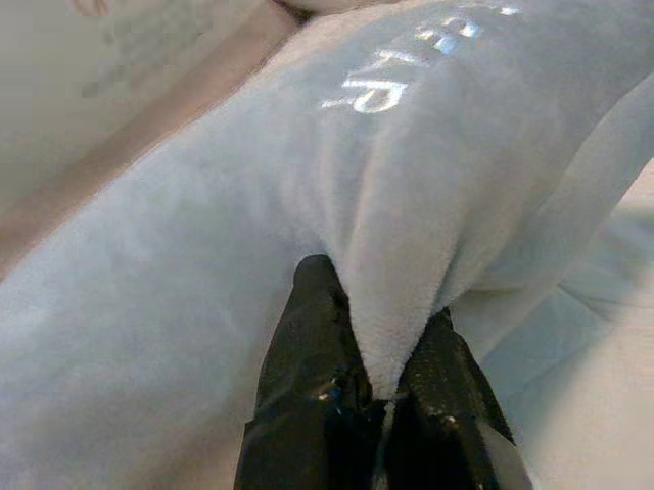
- point (x=496, y=412) ↔ point (x=579, y=93) distance (millimetres): 94
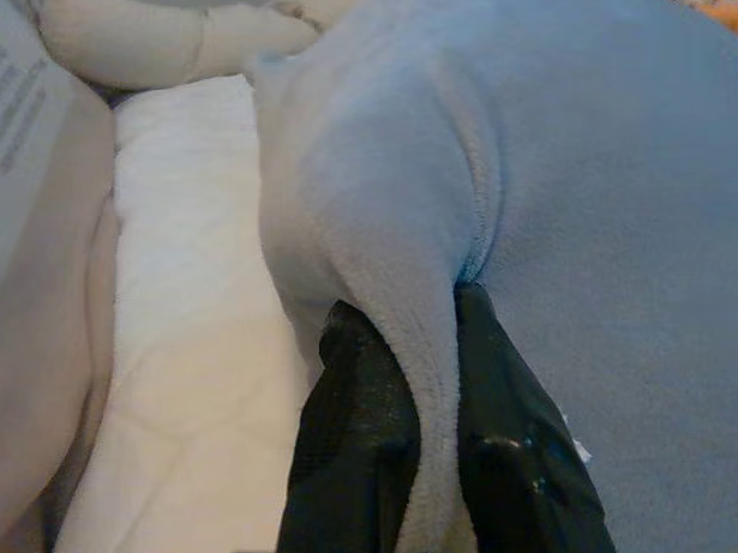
- point (x=28, y=432) ↔ point (x=131, y=163) distance (millimetres): 481
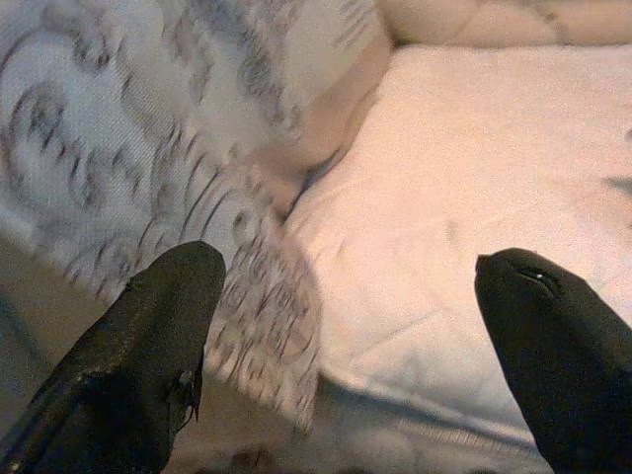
- point (x=613, y=451) ↔ point (x=210, y=102) distance (millimetres): 305
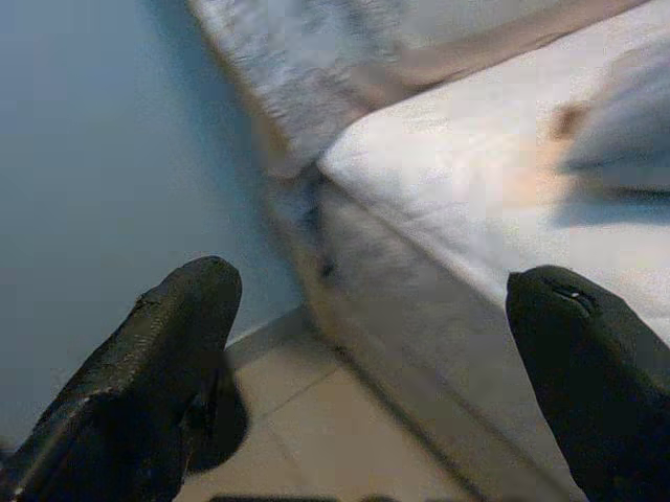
- point (x=443, y=229) ↔ point (x=542, y=195) distance (millimetres): 122
